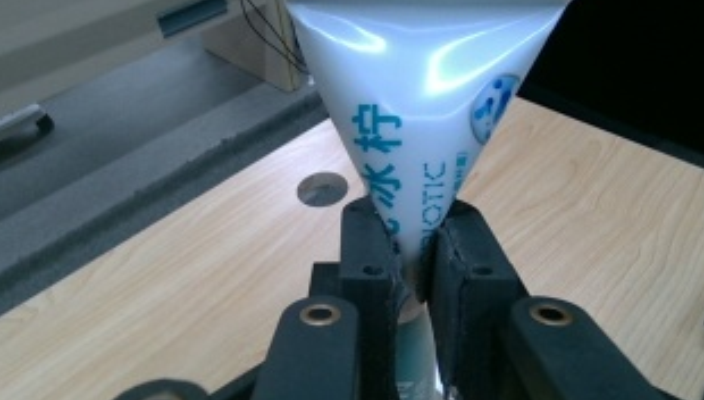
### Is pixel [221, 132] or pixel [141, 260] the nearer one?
Pixel [141, 260]

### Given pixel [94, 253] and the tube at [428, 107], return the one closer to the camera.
The tube at [428, 107]

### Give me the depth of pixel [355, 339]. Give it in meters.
Approximately 0.07 m

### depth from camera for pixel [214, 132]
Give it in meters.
Approximately 1.63 m

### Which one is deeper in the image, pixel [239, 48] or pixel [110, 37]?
Pixel [239, 48]

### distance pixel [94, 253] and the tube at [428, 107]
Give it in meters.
Approximately 1.39 m

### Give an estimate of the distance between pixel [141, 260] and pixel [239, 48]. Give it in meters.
Approximately 1.58 m

